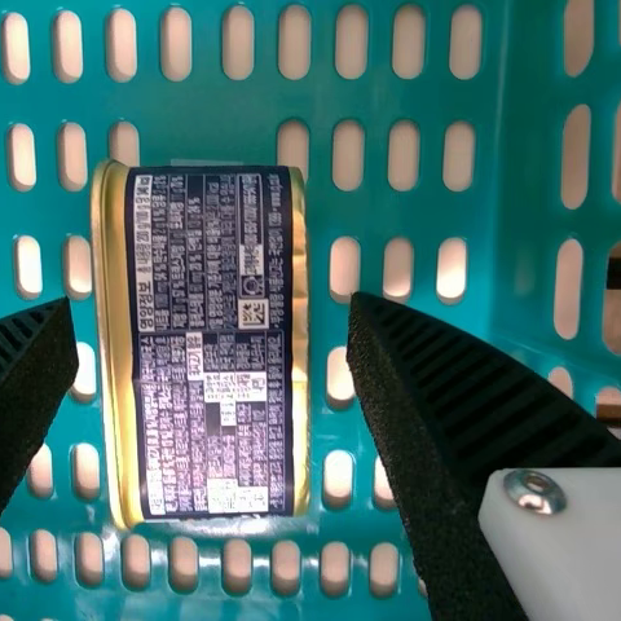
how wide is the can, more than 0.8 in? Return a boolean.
true

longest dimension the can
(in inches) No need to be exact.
4 in

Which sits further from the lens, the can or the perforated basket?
the perforated basket

